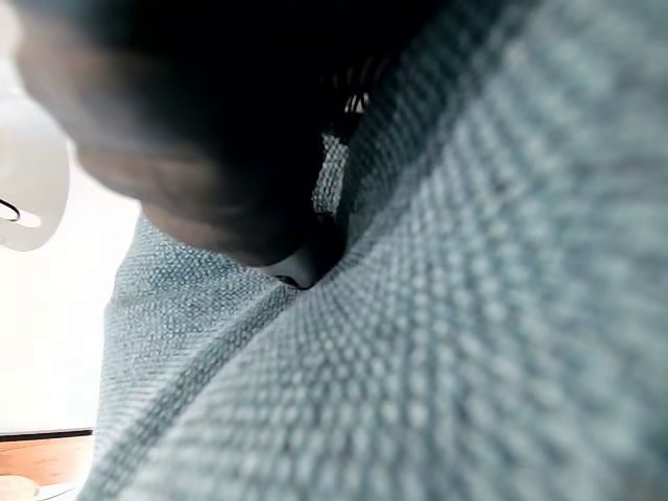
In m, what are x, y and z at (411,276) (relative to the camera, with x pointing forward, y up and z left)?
(0.057, -0.002, -0.016)

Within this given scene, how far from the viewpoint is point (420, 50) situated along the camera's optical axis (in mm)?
63

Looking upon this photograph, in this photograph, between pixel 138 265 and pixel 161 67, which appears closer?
pixel 161 67

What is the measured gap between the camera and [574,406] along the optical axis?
0.123ft

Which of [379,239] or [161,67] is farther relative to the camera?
[379,239]

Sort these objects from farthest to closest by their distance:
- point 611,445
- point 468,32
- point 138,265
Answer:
1. point 138,265
2. point 468,32
3. point 611,445

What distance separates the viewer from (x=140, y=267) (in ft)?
0.397

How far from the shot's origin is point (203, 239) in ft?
0.236

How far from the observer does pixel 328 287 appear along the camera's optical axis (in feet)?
0.245

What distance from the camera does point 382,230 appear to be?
70 mm

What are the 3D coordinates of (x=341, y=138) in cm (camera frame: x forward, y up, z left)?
(8.9, 3.5, -0.6)

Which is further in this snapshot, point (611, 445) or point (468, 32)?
point (468, 32)

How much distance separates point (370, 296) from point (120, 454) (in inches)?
2.87

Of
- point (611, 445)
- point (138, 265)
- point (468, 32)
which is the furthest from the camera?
point (138, 265)

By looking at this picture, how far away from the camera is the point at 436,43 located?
2.38 inches

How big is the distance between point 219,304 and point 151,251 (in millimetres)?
38

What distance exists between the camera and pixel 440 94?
0.061m

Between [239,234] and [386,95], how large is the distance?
0.044m

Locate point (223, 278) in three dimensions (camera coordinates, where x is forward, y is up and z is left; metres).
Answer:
(0.108, -0.004, 0.031)

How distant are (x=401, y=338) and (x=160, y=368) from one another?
7.9 centimetres

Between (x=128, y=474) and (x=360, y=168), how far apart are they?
86 millimetres

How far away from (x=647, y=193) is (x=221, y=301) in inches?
3.83

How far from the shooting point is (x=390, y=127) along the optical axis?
7.1cm
